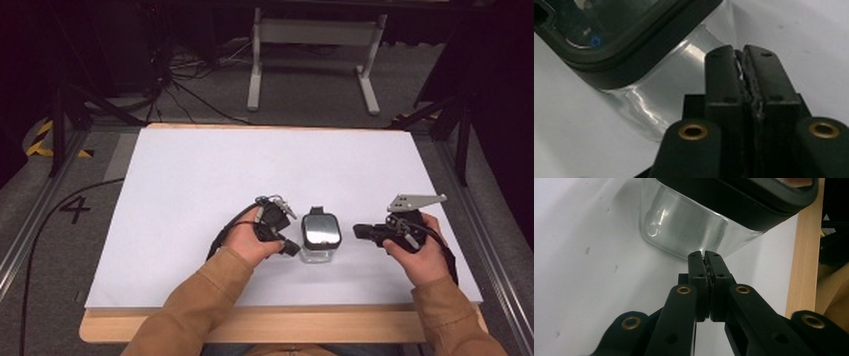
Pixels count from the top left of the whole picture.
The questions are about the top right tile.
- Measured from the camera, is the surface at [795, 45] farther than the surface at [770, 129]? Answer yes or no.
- yes
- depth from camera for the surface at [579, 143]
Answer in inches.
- around 7.8 in
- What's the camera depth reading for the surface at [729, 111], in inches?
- around 3.1 in
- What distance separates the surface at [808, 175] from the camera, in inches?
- around 2.6 in
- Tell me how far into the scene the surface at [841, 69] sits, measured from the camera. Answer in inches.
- around 7.3 in
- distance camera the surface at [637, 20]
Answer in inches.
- around 4.6 in
